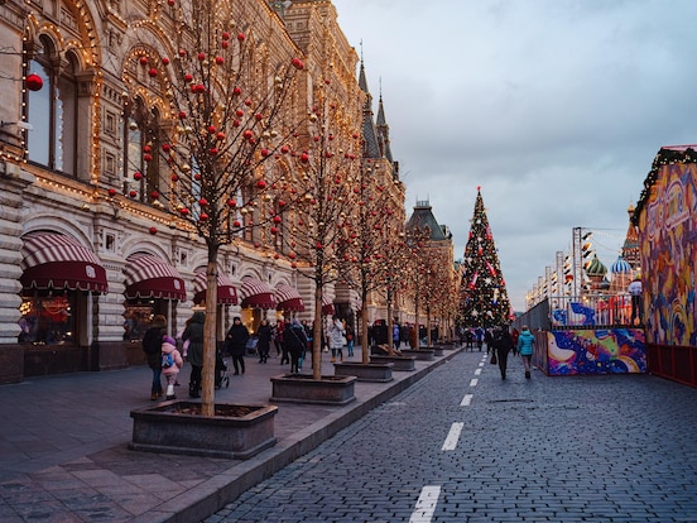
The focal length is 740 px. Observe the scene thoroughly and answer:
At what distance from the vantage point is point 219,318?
32308mm

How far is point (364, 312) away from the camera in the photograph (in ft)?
69.5

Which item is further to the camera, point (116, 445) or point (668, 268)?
point (668, 268)

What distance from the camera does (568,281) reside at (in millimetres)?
63174

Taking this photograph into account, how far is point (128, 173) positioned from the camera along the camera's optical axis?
24847 mm

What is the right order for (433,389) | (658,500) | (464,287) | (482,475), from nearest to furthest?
(658,500) → (482,475) → (433,389) → (464,287)

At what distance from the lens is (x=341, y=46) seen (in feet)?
180

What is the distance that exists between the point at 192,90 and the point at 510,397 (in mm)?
10881

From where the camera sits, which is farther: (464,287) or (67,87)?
(464,287)

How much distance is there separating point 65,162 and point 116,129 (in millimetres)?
2473

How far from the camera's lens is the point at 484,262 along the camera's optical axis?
6787cm

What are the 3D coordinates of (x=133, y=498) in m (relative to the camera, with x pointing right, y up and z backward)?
(-1.80, -1.98, -6.18)

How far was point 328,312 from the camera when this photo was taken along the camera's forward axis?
4521 centimetres

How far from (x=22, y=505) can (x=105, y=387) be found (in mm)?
11262

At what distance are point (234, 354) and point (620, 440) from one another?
13.3m

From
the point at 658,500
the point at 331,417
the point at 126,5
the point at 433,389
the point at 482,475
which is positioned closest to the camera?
the point at 658,500

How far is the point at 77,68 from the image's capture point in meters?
22.3

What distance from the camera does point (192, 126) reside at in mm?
10599

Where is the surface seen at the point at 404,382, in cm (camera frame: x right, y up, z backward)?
(148, -318, -1963)

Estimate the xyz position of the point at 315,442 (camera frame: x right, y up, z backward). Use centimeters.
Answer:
(-46, -247, -1013)

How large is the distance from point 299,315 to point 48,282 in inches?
1078

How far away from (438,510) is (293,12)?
4488 centimetres

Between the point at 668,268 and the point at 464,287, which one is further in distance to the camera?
the point at 464,287
